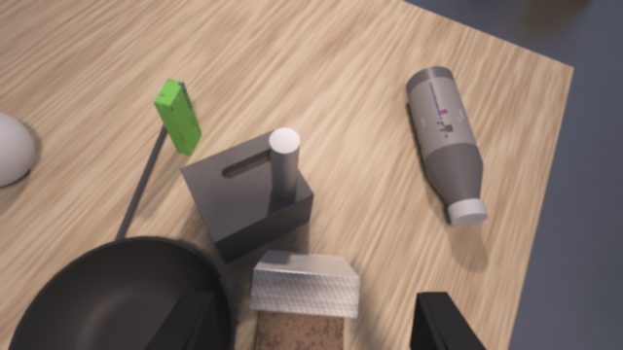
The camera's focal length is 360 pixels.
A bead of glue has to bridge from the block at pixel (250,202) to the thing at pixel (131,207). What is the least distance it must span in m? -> 0.047 metres
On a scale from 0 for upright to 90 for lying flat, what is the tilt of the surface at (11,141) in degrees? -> 25 deg
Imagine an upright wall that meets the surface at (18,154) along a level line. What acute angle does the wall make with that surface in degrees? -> 7 deg
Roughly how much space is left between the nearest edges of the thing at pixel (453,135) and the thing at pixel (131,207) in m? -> 0.244 metres
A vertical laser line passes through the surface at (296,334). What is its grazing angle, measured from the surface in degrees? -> 90 deg
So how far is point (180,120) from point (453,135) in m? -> 0.240 metres
